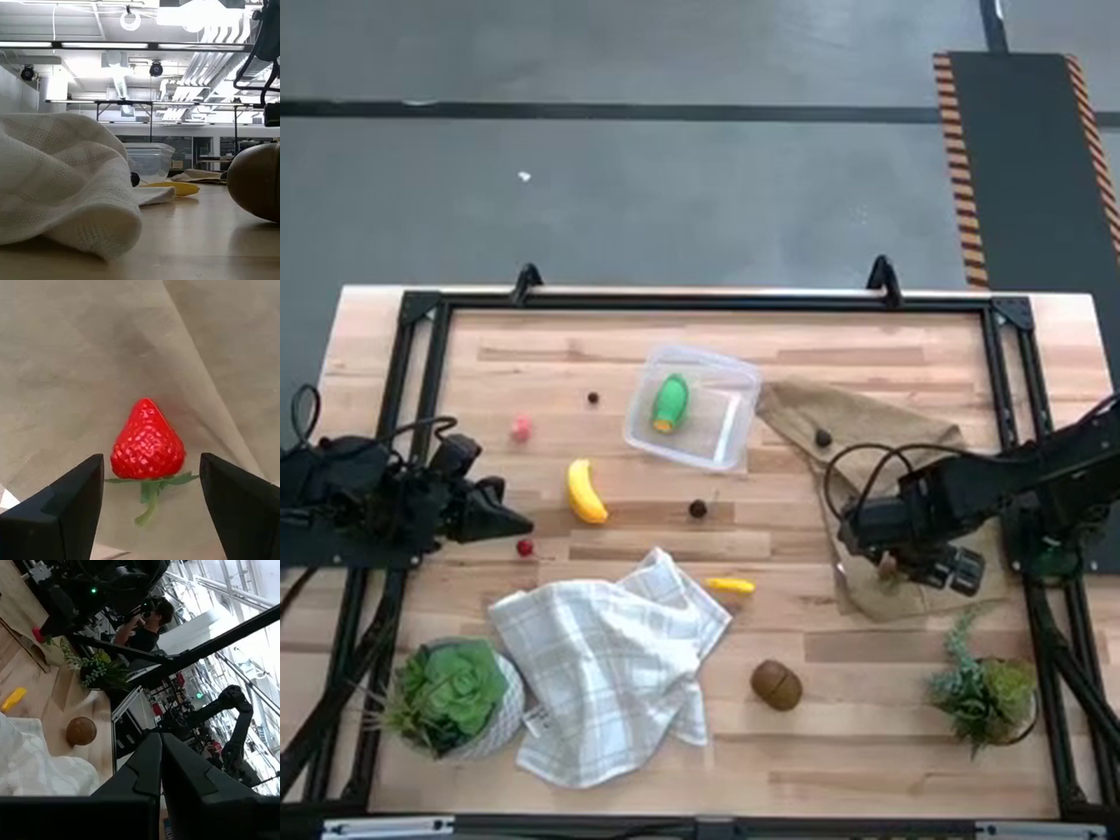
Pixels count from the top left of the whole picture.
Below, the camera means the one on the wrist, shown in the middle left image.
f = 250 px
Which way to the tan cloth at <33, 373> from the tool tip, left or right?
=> My answer: left.
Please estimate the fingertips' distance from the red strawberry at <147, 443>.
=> It's 1.6 cm.
